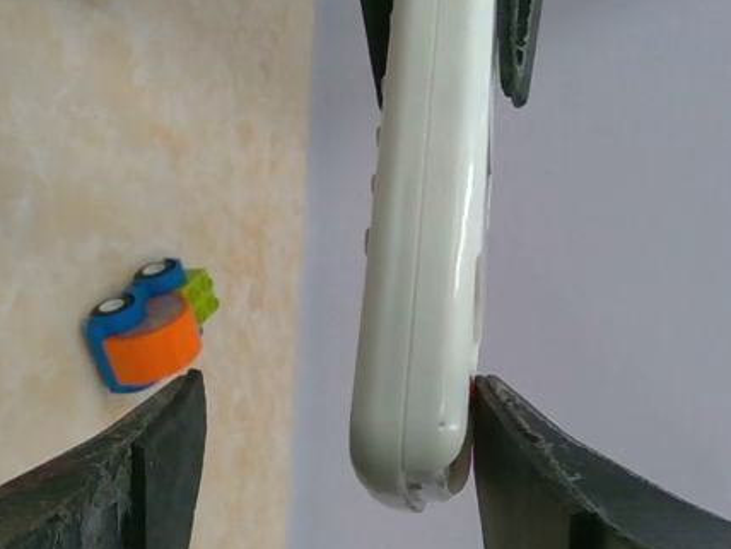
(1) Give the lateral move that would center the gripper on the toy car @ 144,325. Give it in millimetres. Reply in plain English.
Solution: About 124 mm to the left.
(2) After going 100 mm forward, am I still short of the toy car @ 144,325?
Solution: Yes
